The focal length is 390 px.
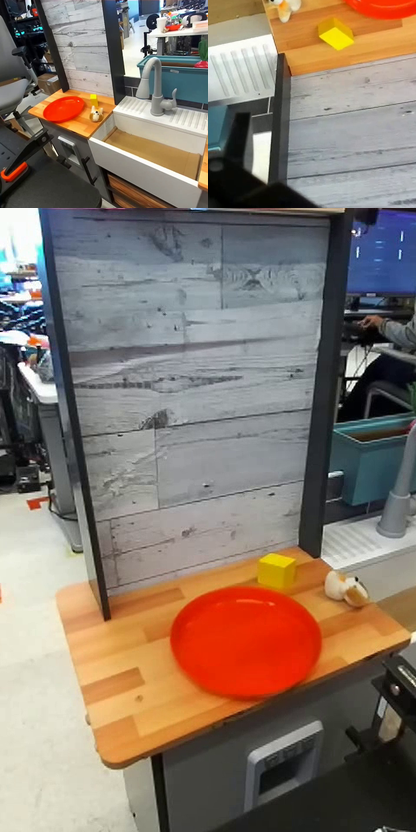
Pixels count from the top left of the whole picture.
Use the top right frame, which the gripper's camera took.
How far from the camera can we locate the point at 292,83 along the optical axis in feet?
2.070

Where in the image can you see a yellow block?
(336,33)

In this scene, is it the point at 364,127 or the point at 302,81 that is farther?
the point at 302,81

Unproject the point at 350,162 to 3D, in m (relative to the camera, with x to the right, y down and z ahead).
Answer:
(0.046, 0.069, 0.469)

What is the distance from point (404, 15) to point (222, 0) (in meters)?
0.318

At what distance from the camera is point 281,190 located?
0.093 m

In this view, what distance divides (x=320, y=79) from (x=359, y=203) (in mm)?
251

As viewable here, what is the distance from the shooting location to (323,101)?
57.5 centimetres

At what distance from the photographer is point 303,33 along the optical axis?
601 mm

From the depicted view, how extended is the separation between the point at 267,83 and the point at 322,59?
10.2cm

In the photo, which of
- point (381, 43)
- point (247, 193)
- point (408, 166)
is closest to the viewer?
point (247, 193)

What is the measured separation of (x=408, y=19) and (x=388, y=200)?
0.958 feet

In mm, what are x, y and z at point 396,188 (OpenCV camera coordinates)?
(90, 90, 426)

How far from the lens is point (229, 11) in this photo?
2.251 ft

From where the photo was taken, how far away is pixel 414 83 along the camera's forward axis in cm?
56.2

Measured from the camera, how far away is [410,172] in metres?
0.438

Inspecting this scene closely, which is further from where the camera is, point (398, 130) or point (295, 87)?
point (295, 87)

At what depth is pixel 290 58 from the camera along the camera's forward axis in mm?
625
